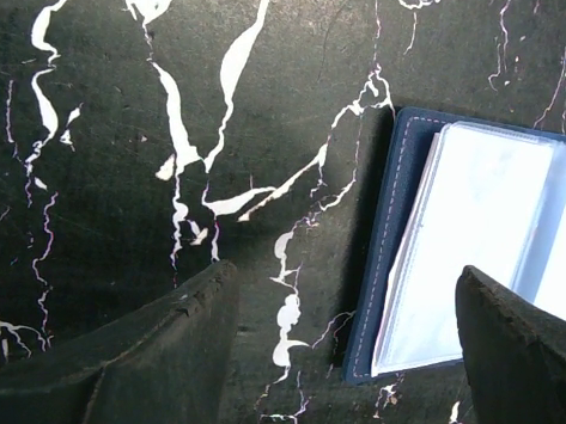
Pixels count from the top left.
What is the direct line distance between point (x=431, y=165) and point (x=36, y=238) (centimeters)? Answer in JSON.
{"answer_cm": 11.8}

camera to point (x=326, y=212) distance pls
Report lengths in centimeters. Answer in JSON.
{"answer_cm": 17.5}

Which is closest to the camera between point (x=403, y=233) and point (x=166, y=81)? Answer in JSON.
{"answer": "point (x=166, y=81)"}

